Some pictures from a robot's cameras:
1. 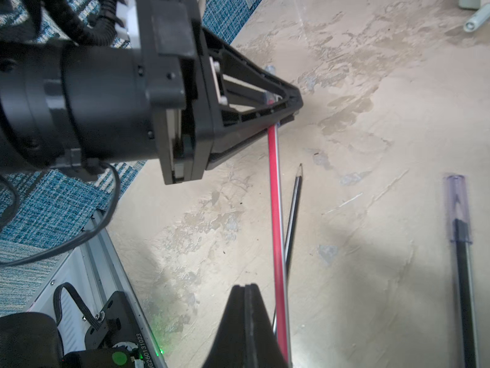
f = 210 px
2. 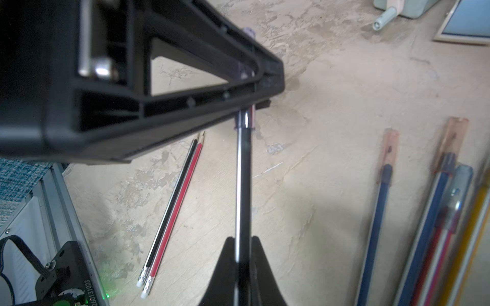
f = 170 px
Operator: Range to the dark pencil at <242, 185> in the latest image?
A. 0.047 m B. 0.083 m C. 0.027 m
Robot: B. 0.083 m
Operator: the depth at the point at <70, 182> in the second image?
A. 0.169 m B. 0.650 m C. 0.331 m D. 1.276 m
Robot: C. 0.331 m
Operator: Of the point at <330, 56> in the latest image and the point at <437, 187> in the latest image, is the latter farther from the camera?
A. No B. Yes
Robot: A. No
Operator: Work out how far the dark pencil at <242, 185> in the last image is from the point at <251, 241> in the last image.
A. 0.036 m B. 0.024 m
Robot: B. 0.024 m
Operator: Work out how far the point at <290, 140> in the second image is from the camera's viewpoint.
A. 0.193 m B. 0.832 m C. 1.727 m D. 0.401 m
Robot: A. 0.193 m
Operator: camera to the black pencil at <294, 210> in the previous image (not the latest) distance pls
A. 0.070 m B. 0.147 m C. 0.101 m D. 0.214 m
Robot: D. 0.214 m
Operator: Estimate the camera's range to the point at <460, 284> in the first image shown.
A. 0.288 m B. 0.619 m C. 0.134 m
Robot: C. 0.134 m
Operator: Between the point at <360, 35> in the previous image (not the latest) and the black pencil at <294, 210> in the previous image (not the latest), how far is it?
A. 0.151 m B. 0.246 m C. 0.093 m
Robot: B. 0.246 m
